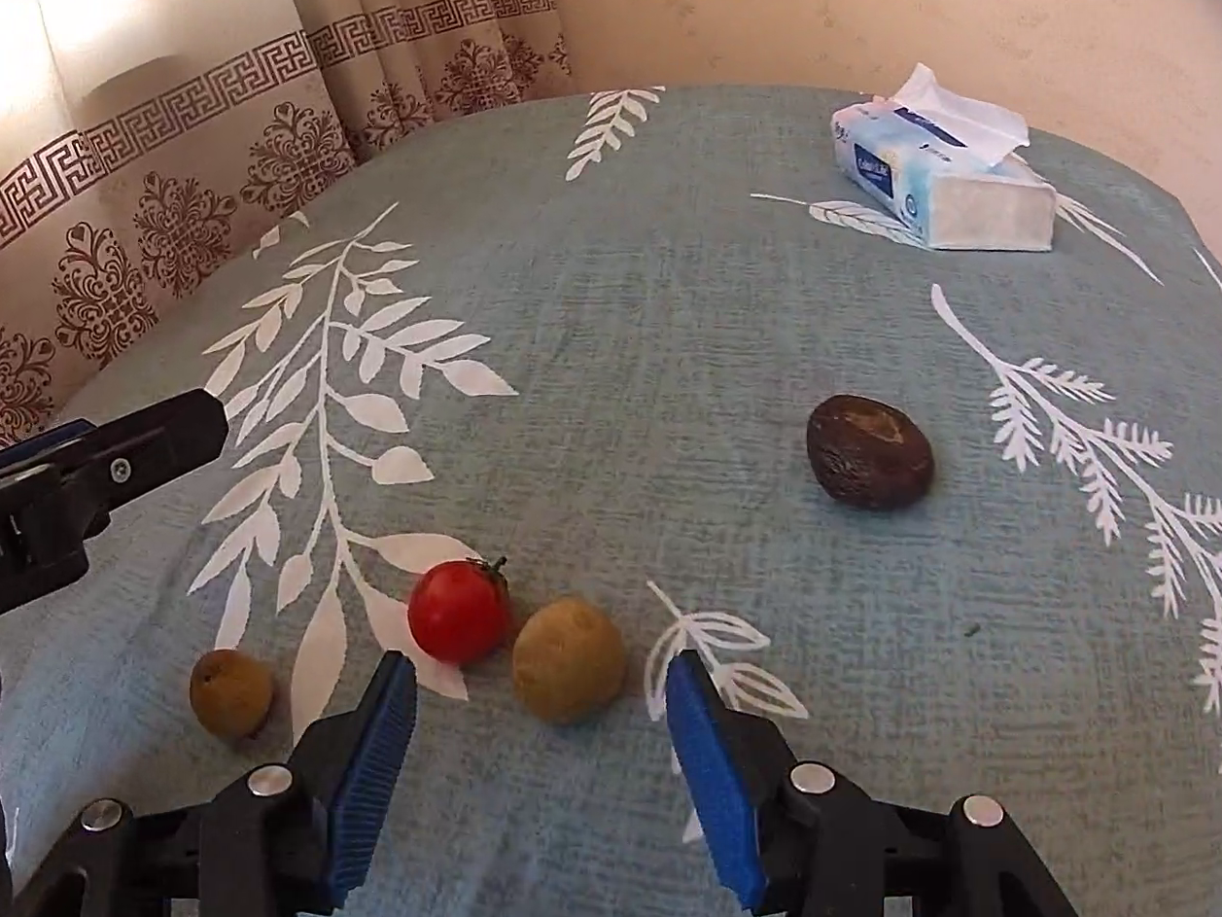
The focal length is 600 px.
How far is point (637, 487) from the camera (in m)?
0.184
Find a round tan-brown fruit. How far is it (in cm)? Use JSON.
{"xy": [567, 657], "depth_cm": 13.0}
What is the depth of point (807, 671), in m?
0.134
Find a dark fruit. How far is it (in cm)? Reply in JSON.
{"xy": [869, 455], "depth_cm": 14.5}
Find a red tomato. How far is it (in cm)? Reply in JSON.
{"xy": [458, 605], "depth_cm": 14.9}
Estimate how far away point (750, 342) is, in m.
0.215
